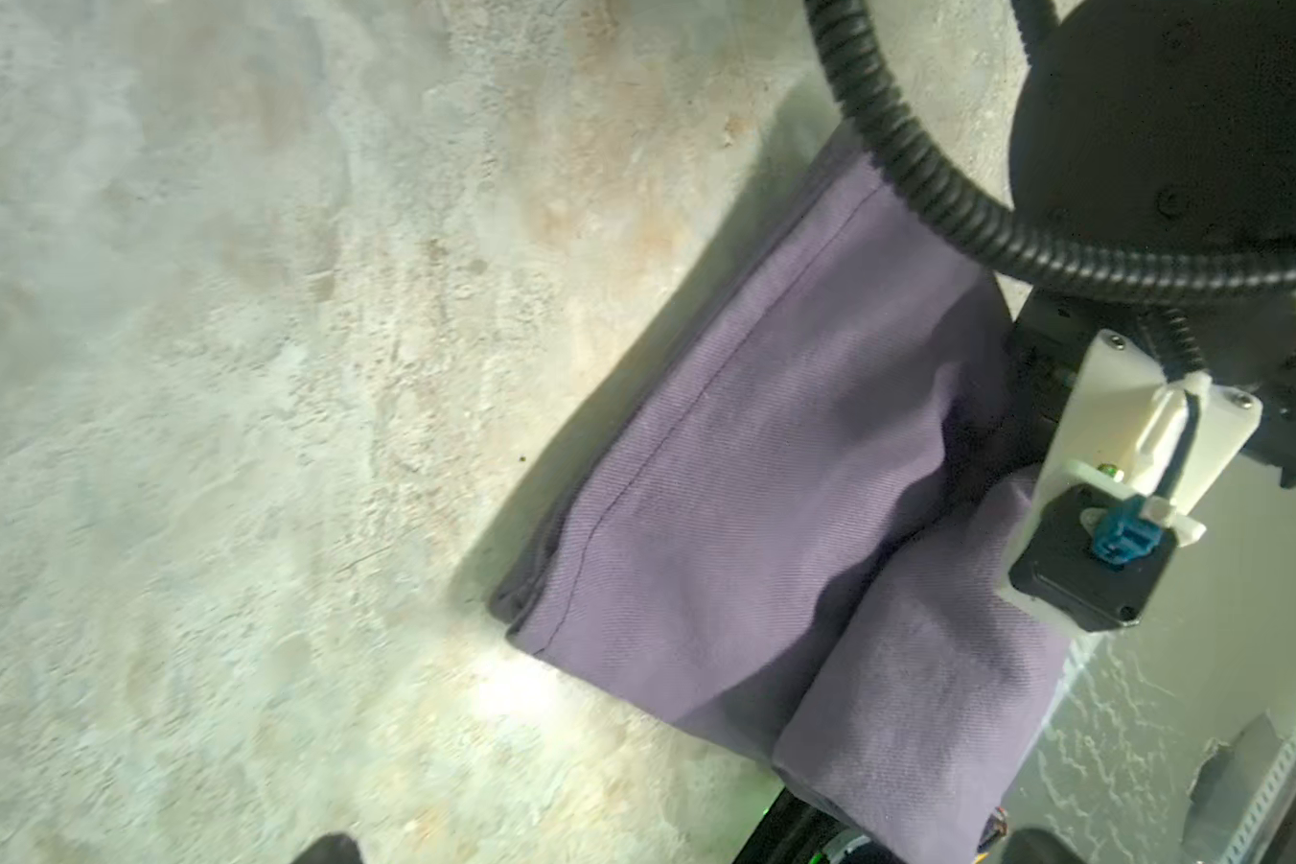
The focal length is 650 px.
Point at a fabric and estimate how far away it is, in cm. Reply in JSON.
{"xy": [761, 570], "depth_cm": 27.0}
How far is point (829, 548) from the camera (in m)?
0.279
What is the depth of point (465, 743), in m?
0.236
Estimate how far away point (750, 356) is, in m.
0.254
